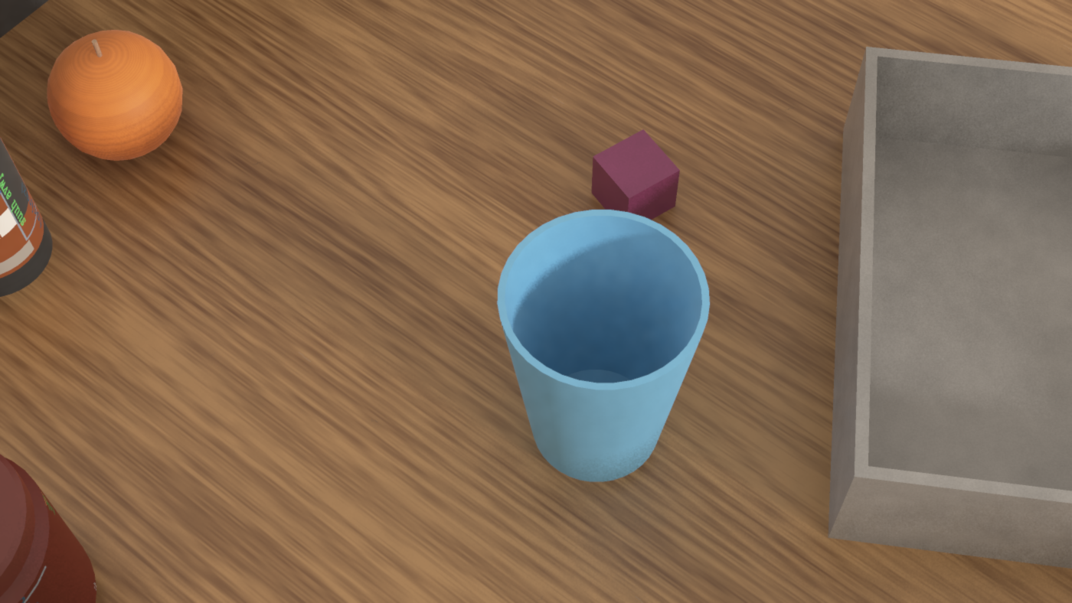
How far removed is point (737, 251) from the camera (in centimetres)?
72.0

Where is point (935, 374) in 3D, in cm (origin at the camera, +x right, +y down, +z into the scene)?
(18.8, 3.4, 67.9)

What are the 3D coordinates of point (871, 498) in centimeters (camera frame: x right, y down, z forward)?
(13.9, 8.2, 60.0)

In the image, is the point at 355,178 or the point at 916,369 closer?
the point at 916,369

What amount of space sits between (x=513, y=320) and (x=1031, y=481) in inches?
9.81

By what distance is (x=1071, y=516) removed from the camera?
588 mm

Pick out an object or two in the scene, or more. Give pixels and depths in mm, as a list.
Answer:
- cup (601, 330): 656 mm

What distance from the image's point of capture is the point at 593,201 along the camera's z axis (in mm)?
736

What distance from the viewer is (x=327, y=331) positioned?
0.697m

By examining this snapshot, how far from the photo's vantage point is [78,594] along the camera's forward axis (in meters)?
0.598

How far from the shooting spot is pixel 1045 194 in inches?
28.84

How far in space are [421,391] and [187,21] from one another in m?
0.272

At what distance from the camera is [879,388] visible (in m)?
0.675

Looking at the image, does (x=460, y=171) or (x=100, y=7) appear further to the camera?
(x=100, y=7)

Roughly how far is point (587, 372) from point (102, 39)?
0.293 metres

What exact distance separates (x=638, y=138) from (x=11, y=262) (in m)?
0.310

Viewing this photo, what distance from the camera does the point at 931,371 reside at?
0.680m
